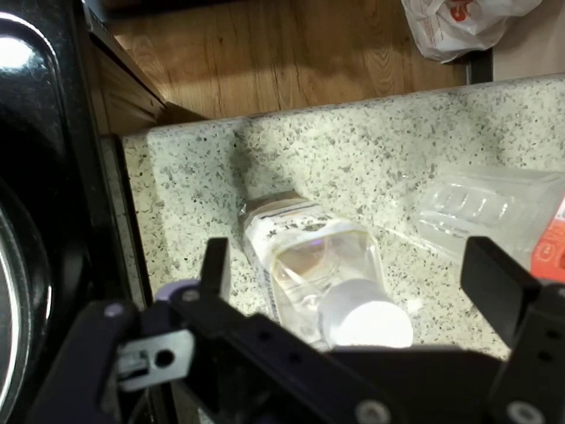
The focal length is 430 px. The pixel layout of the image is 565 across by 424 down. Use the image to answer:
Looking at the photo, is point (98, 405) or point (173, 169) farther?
point (173, 169)

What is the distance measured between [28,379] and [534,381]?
1.063 feet

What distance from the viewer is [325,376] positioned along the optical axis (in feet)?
0.26

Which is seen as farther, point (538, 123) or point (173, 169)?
point (538, 123)

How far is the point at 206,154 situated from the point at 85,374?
276 millimetres

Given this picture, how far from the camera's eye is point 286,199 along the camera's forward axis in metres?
0.31

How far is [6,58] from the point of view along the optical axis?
0.27m

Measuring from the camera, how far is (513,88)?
0.39m

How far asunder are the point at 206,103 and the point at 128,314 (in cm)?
107.8

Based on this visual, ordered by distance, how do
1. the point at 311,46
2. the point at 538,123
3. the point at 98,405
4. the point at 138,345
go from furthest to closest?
the point at 311,46 > the point at 538,123 > the point at 138,345 > the point at 98,405

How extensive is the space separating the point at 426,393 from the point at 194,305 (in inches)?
2.30

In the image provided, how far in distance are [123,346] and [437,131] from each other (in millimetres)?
344

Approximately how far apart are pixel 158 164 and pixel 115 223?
0.222ft

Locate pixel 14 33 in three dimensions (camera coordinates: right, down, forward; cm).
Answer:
(-16.6, -11.1, 26.3)

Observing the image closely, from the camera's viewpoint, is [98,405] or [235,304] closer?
[98,405]

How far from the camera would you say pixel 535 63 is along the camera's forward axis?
1.00m

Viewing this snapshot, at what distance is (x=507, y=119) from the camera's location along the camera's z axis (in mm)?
388

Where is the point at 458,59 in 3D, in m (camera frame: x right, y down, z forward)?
(0.485, -0.421, 1.212)

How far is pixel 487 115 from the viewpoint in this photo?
38.4 cm

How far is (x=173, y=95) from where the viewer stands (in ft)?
3.63

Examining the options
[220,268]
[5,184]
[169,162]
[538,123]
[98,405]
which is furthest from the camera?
[538,123]

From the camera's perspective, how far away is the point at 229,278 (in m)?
0.14

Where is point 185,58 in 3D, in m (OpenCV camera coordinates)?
(-0.250, -0.393, 1.100)
